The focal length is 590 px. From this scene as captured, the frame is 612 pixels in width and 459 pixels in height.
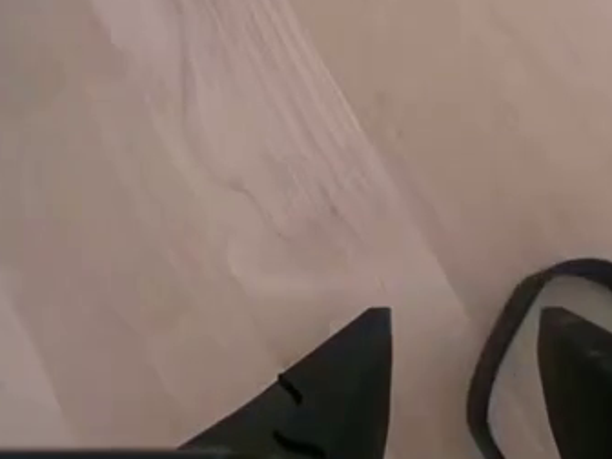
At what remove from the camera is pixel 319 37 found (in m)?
0.165

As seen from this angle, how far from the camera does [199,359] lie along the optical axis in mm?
149

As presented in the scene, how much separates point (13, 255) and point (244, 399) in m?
0.066

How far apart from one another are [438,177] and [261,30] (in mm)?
63

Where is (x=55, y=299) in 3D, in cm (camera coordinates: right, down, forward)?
(-5.9, 1.7, 15.3)

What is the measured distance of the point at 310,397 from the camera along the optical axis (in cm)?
7.0

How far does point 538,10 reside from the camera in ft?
0.540

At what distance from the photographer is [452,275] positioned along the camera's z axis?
15.0 cm

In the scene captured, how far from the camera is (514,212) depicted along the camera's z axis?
153 millimetres

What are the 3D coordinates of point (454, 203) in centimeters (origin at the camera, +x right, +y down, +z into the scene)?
(4.0, -0.7, 15.4)

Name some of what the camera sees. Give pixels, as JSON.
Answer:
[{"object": "black rubber band", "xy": [571, 303]}]

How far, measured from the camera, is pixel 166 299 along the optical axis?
0.152m

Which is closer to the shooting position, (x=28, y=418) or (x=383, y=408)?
(x=383, y=408)

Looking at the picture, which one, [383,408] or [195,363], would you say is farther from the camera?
[195,363]

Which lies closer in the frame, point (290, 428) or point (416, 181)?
point (290, 428)

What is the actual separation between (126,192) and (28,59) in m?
0.044

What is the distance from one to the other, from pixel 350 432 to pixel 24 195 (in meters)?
0.121

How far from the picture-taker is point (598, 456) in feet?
0.244
